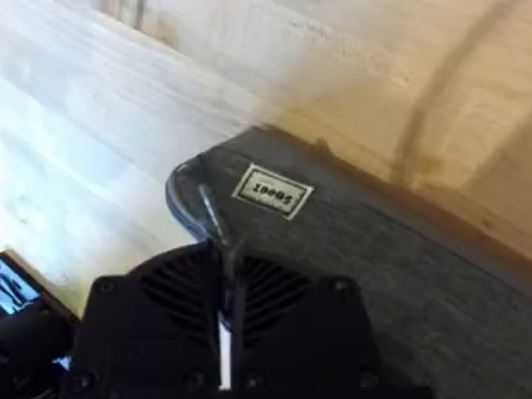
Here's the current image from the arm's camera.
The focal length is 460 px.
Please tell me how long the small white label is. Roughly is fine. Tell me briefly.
Somewhere around 3cm.
